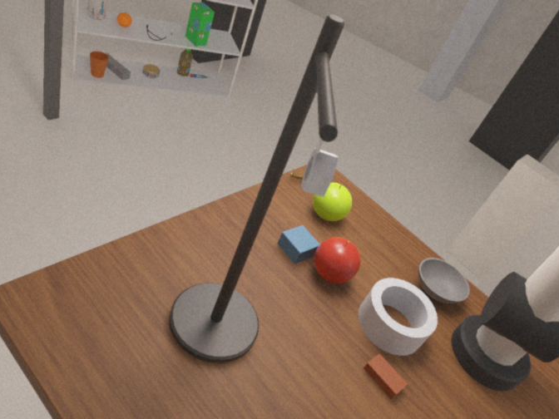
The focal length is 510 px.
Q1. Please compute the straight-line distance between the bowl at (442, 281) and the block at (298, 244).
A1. 28.0 centimetres.

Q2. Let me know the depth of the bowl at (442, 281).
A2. 89.2 centimetres.

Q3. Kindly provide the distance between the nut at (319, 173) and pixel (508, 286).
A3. 53.4 centimetres.

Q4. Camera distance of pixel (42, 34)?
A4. 254.8 centimetres.

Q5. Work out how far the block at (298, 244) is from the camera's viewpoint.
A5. 80.9 centimetres.

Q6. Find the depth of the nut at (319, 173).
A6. 29.7 centimetres.

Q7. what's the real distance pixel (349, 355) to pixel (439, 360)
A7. 15.1 centimetres.

